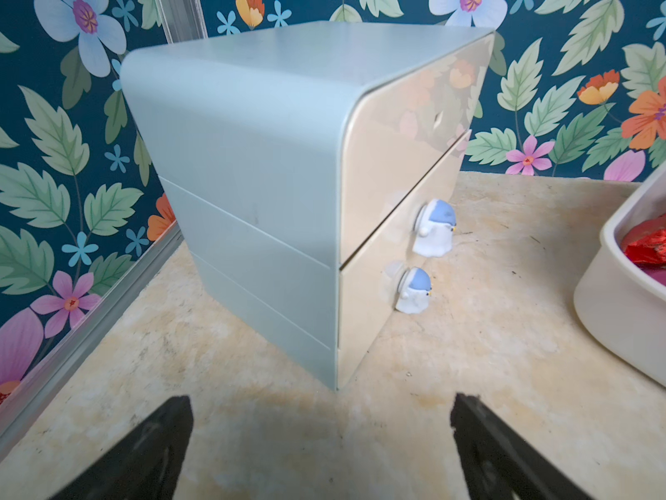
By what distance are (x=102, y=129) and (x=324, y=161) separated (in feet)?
1.07

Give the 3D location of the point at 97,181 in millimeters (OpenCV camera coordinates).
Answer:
(-247, -67, 288)

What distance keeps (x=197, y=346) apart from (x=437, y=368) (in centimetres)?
17.6

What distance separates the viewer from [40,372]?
0.781 feet

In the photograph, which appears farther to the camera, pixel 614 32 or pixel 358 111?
pixel 614 32

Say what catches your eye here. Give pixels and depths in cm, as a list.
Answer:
- small blue-and-white figure knob (436, 229): 16.4 cm
- cabinet (243, 151): 10.6 cm

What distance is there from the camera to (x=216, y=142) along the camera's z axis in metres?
0.11

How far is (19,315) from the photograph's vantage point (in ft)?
0.76

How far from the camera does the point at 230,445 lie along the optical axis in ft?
0.53

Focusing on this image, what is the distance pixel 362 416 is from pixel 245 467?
0.07 m

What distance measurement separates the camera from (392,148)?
0.350 ft

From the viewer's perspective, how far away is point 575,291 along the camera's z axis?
0.740 feet

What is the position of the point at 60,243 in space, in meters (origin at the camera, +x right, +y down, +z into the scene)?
(-0.258, -0.005, 0.260)

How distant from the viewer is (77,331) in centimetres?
27.0

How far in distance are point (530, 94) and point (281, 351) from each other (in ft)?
1.37

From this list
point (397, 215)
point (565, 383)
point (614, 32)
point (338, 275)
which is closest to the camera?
point (338, 275)

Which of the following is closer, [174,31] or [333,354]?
[333,354]

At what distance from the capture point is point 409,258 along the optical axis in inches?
7.62
